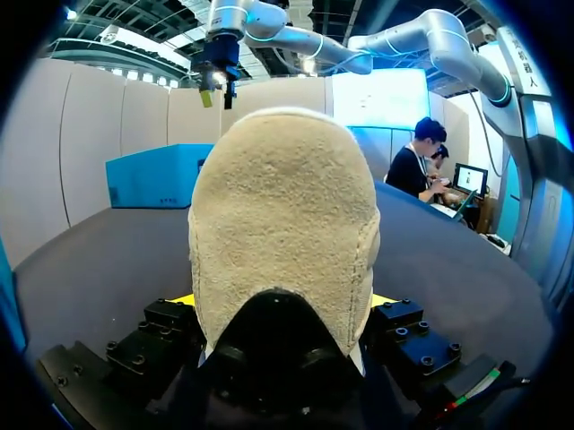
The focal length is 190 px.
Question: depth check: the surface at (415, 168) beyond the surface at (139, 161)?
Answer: yes

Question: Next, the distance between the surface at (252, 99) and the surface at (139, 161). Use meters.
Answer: 2.394

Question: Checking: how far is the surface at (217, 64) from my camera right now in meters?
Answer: 0.289

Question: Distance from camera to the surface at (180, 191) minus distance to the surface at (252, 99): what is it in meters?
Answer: -1.835

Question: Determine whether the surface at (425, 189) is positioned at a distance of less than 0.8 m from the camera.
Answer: no

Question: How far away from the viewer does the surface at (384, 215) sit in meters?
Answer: 0.346

